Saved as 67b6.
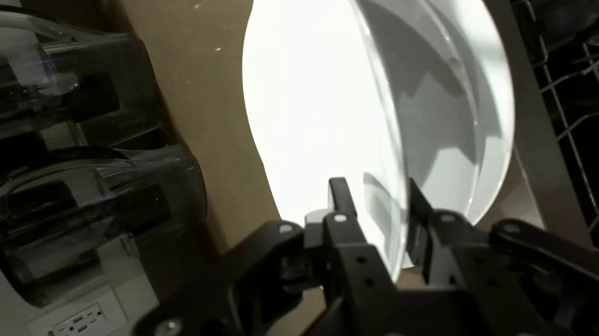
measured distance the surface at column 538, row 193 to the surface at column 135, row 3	21.7 inches
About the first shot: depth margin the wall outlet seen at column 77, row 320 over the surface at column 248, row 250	19.5 inches
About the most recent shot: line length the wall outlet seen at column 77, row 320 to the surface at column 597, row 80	30.6 inches
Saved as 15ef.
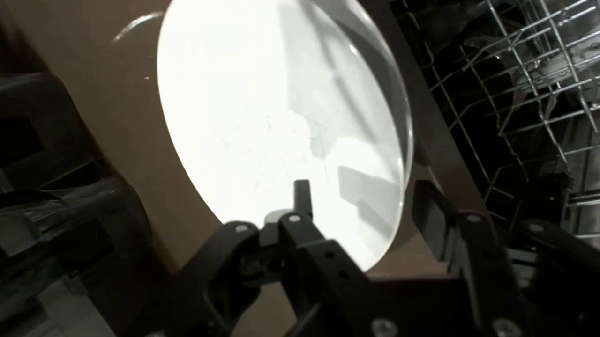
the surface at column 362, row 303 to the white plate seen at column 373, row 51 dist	4.4 inches
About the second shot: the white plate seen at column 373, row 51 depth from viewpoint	5.9 inches
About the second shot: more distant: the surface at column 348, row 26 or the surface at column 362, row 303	the surface at column 348, row 26
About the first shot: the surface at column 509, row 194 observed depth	7.6 inches
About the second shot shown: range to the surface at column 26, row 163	19.1 inches
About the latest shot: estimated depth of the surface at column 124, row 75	16.3 inches
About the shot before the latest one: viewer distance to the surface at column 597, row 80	16.0 inches
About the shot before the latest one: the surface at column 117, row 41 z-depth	21.0 inches
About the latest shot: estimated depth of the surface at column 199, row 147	10.2 inches
